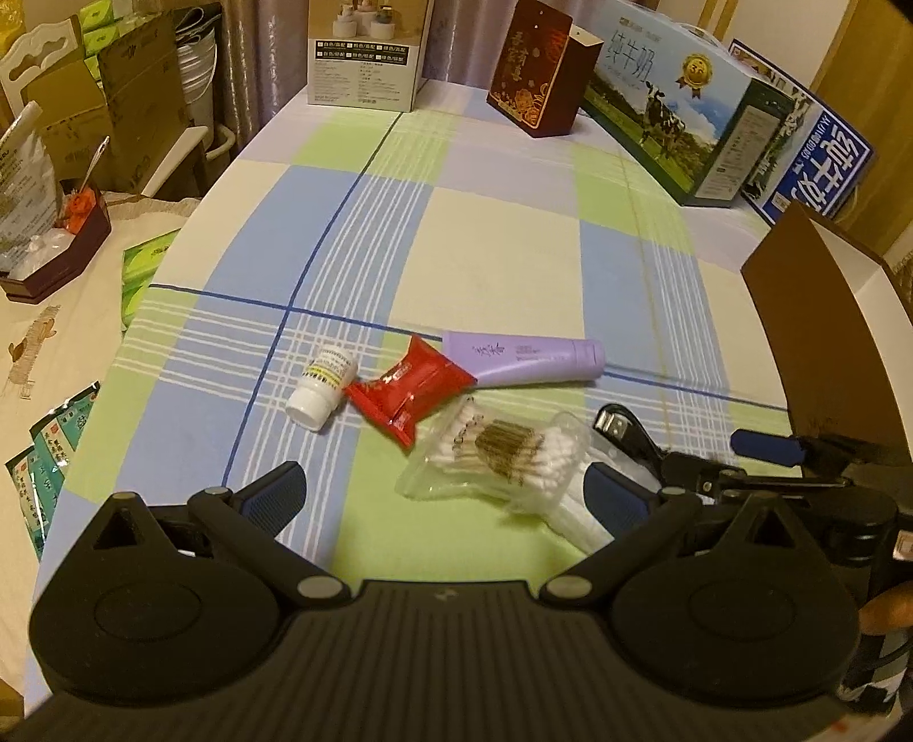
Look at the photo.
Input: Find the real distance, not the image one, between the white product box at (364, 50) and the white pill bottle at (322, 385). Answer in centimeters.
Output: Approximately 39.1 cm
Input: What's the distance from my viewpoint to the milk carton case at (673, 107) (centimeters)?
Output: Approximately 40.1 cm
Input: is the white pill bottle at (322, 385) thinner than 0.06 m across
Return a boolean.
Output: True
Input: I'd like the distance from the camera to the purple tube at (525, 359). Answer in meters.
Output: Approximately 0.278 m
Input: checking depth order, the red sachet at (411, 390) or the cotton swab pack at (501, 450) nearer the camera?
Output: The cotton swab pack
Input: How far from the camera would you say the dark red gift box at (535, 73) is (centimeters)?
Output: Approximately 40.7 cm
